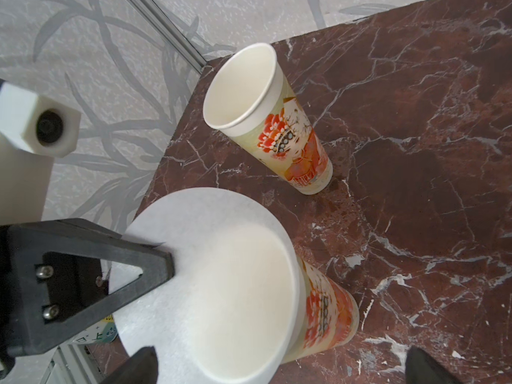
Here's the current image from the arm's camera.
forward reach from the fingertips to the leak-proof paper disc at (207, 260) ... 2.6 inches.
L/R of the leak-proof paper disc at (207, 260) w.r.t. gripper ... Left.
